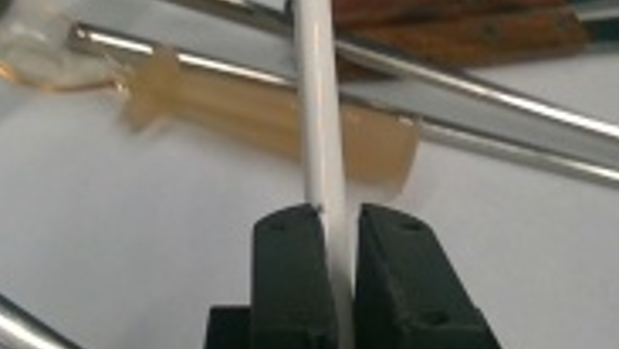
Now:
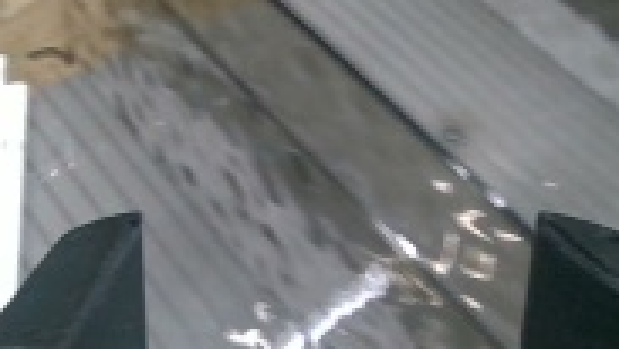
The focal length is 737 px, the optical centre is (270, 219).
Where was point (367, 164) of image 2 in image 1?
out of view
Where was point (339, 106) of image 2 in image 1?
out of view
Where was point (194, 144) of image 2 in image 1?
out of view
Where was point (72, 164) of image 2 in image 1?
out of view
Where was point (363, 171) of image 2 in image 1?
out of view
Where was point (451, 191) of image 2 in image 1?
out of view
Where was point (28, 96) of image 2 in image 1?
out of view
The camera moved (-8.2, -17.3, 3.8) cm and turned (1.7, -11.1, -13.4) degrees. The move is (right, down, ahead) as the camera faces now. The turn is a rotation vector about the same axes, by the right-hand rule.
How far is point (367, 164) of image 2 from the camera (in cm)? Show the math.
In image 1: out of view, so can't triangulate
Depth ≈ 21.4 cm
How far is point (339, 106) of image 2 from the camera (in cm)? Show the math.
In image 1: out of view, so can't triangulate
Depth ≈ 21.2 cm
